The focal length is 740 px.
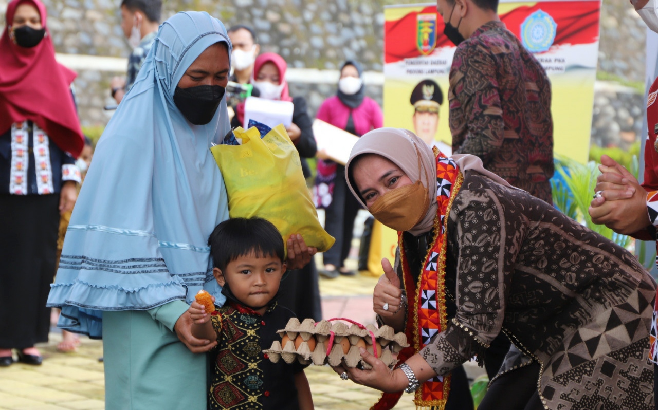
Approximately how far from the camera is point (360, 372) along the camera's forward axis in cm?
239

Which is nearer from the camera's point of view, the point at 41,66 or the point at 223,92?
the point at 223,92

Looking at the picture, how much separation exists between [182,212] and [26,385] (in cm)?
271

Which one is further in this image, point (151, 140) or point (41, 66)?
point (41, 66)

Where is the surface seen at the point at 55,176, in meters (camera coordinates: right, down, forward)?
(-1.88, -0.19, 5.11)

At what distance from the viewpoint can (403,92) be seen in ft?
22.1

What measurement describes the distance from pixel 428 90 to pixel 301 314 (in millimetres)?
2666

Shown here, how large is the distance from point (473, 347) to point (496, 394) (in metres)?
0.45

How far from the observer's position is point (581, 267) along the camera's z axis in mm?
2455

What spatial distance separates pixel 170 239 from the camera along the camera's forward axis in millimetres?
2531

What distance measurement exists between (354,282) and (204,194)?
598 centimetres

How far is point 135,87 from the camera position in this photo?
2.63m

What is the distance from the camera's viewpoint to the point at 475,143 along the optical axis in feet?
12.0

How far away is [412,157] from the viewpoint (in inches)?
101

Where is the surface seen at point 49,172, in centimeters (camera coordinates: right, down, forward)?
(-190, -22, 505)

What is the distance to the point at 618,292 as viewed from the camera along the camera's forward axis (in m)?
2.45

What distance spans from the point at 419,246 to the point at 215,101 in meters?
0.90

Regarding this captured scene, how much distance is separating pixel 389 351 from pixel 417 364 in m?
0.11

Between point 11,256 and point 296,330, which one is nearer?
point 296,330

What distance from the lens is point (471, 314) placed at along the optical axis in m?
2.38

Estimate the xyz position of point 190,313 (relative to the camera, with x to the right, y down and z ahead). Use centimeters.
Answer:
(-43, 33, 230)
